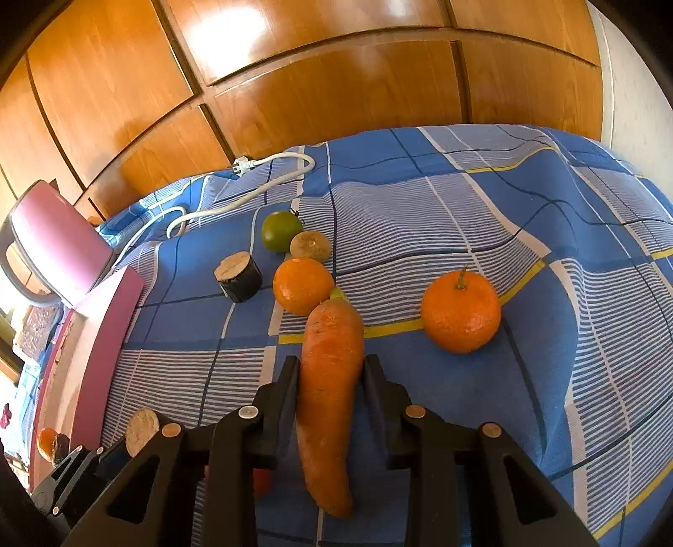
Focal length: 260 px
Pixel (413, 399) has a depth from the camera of 4.2 in.
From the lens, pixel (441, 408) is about 3.9 in away.
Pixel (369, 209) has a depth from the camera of 8.1 in.
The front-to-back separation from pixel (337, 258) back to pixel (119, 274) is 1.3 in.
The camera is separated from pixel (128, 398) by 5.8 in.
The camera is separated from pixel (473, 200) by 7.2 in.
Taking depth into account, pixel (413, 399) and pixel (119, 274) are 11.8 in apart.
